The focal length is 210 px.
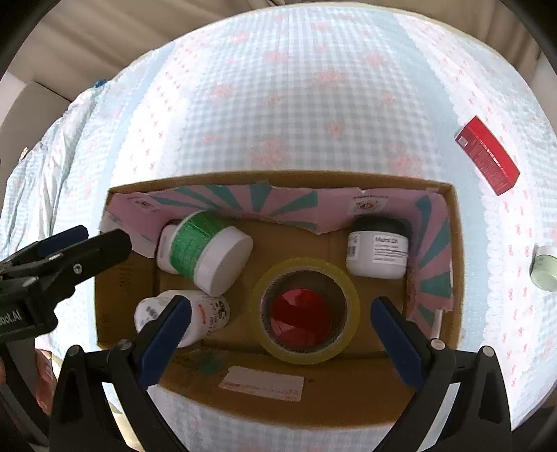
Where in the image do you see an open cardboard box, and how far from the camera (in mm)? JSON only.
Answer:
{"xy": [348, 393], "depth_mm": 123}

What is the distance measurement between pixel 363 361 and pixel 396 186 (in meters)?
0.16

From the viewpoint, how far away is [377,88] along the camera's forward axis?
0.712 ft

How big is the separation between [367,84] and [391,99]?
4.1 cm

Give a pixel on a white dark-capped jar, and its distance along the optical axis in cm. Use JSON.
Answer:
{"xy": [378, 250], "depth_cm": 15.0}

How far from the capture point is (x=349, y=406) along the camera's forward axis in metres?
0.11

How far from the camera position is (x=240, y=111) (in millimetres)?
256

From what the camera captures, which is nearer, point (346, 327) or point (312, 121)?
point (346, 327)

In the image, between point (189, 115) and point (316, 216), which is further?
point (189, 115)

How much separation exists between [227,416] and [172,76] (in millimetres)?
550

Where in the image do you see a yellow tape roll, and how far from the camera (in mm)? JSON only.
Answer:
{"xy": [305, 311], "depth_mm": 162}

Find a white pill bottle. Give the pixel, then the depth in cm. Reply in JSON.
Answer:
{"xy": [205, 318], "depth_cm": 16.1}

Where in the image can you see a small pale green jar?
[543,268]

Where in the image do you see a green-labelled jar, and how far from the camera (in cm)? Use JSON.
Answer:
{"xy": [205, 252], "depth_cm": 16.4}

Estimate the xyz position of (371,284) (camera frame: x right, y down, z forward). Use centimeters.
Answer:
(8.8, 4.4, 18.6)

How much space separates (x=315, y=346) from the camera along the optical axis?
0.16 metres

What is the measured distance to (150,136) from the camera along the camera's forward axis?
293mm

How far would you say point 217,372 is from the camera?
152mm

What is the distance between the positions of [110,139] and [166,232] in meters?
0.35

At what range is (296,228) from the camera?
21.2cm

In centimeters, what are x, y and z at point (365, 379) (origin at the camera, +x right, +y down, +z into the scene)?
(7.3, 11.8, 13.9)

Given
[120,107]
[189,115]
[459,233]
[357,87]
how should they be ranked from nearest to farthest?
[459,233] < [357,87] < [189,115] < [120,107]

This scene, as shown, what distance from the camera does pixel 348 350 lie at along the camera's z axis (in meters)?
0.18
